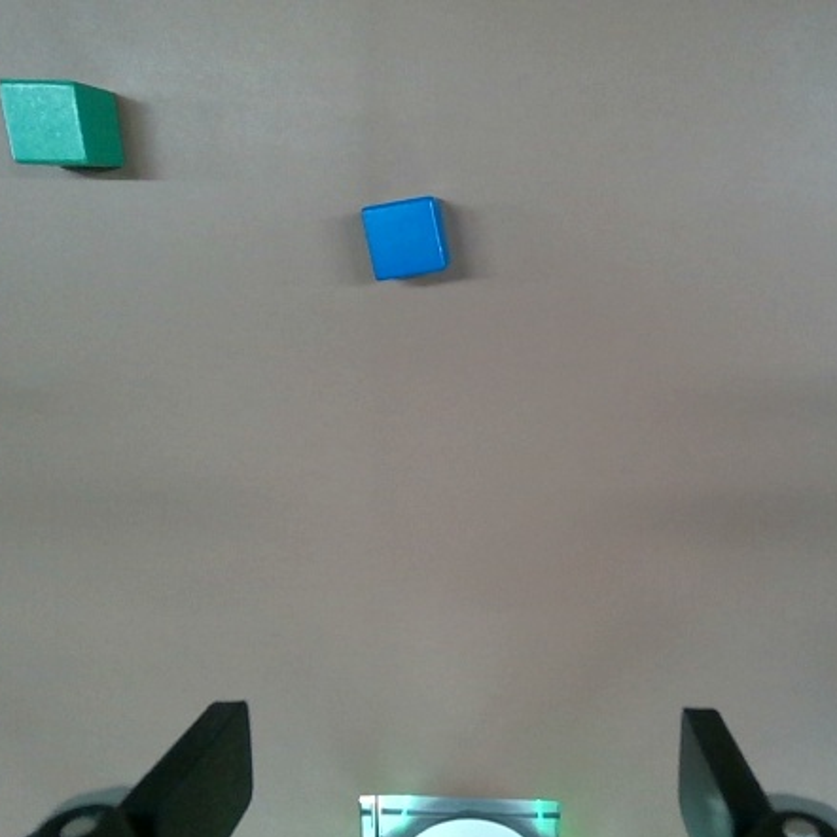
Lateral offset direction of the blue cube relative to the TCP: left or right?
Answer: left
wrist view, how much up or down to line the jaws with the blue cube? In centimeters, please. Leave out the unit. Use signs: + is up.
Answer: 16.8
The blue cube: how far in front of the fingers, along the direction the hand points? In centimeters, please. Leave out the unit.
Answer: 36.1
